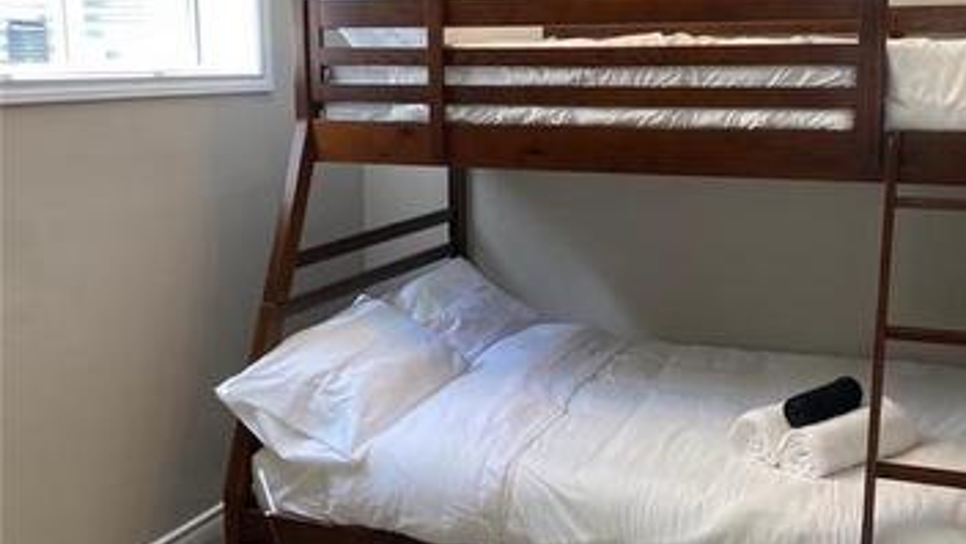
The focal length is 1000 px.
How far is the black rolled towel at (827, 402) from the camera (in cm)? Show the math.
Endpoints: (784, 418), (862, 388)
Real size ≈ 20.7 cm
Size in the image = √((862 − 784)² + (418 − 388)²) = 84 px
Depth = focal length × real size ÷ size in the image = 1000 × 20.7 ÷ 84 = 246.4 cm
